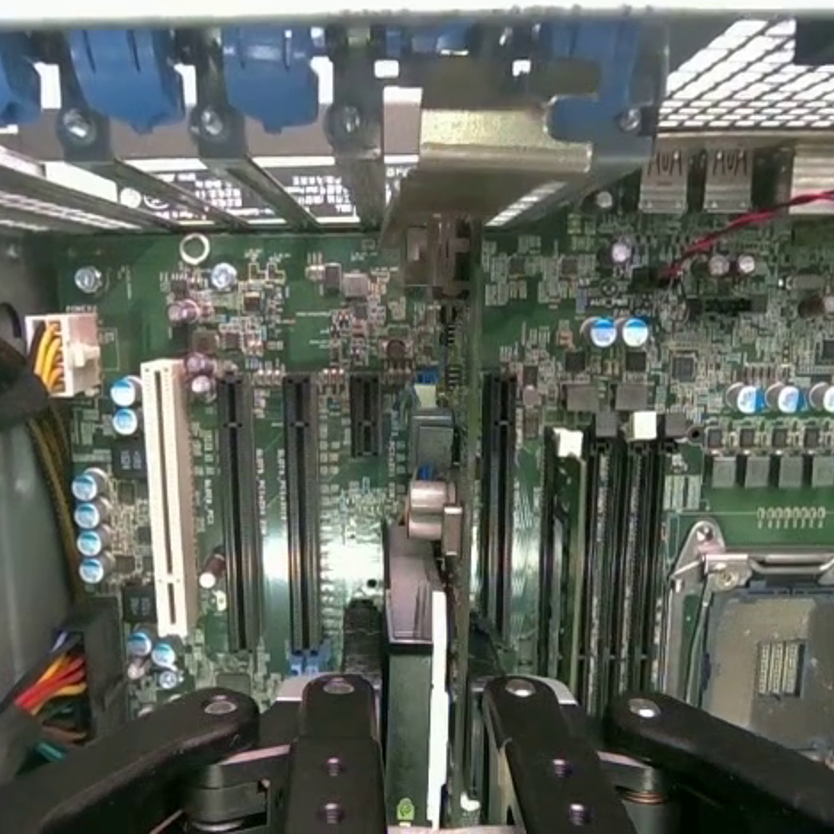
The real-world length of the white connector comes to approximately 8.6 cm.
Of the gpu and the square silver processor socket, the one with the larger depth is the square silver processor socket.
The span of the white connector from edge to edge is 1.3 cm.
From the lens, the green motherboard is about 21.4 cm away.
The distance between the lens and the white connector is 21.3 cm.
